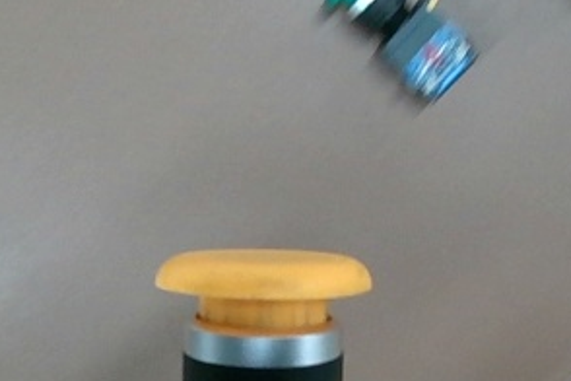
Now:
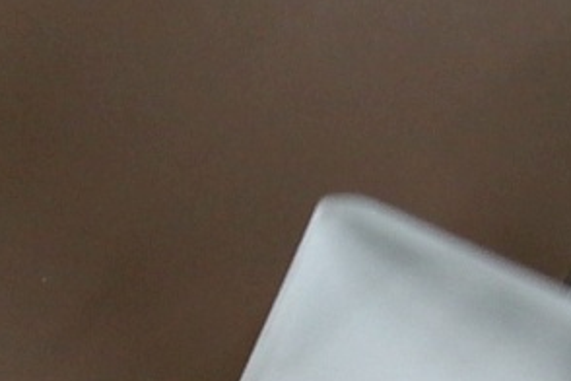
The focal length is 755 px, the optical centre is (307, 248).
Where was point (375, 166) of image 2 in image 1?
out of view
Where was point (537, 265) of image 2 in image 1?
out of view
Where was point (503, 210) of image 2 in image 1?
out of view
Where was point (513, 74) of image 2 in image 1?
out of view
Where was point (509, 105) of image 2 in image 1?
out of view
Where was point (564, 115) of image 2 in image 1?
out of view
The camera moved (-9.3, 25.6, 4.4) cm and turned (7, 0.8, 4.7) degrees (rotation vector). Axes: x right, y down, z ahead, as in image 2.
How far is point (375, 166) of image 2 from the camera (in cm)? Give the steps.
Match in image 1: out of view, so can't triangulate
Estimated depth ~ 41.7 cm
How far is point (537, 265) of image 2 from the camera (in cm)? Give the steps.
Match in image 1: out of view, so can't triangulate
Estimated depth ~ 42.6 cm
